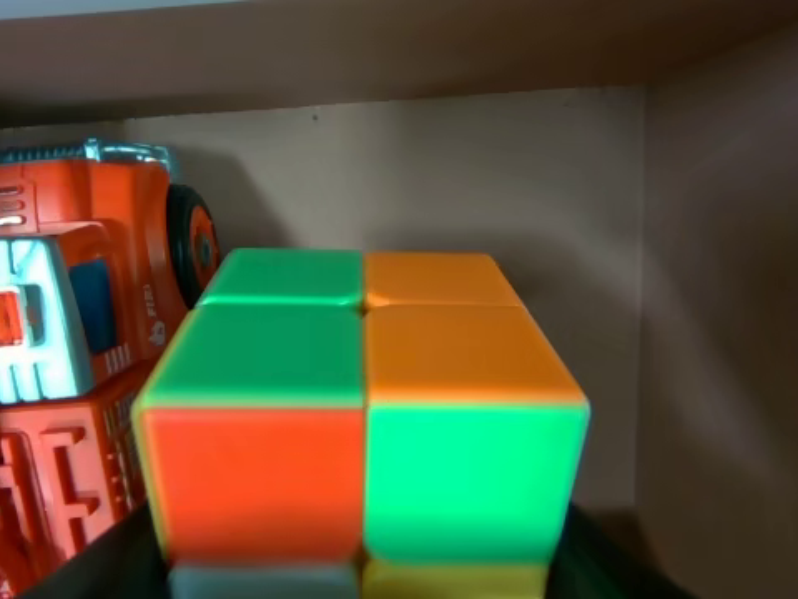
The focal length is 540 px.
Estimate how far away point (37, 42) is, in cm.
7.8
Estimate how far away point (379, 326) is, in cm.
7.2
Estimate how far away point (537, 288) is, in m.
0.16
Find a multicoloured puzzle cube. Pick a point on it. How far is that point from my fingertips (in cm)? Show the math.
Where the fingertips would meet: at (358, 492), depth ≈ 9.5 cm
Multicoloured puzzle cube: at (359, 408), depth ≈ 5.7 cm
Forward = object depth - fingertip depth = 5.7 - 9.5 = -3.8 cm
Right of the fingertips ≈ 0.1 cm
Down from the fingertips ≈ -2.2 cm
Distance = sqrt(forward^2 + right^2 + down^2) = sqrt((-3.8)^2 + 0.1^2 + (-2.2)^2) = 4.4 cm
